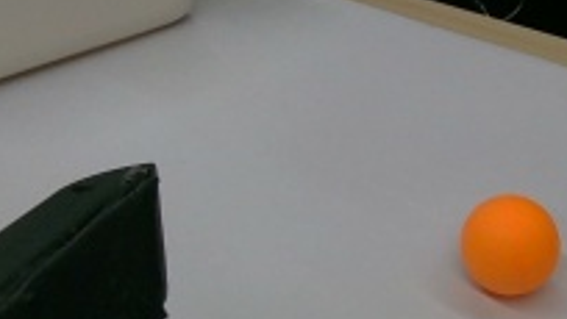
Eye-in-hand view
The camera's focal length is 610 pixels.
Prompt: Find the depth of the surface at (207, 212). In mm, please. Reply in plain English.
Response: The surface at (207, 212) sits 293 millimeters from the camera.

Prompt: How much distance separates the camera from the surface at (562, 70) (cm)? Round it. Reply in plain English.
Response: The surface at (562, 70) has a depth from the camera of 39 centimeters.

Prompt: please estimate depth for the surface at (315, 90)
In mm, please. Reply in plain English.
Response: Measured from the camera, the surface at (315, 90) is 383 millimeters away.

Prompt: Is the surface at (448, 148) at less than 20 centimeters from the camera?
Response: no

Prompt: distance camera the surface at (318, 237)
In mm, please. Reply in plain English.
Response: Along the camera's viewing axis, the surface at (318, 237) is 271 millimeters out.

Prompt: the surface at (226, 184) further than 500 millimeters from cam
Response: no

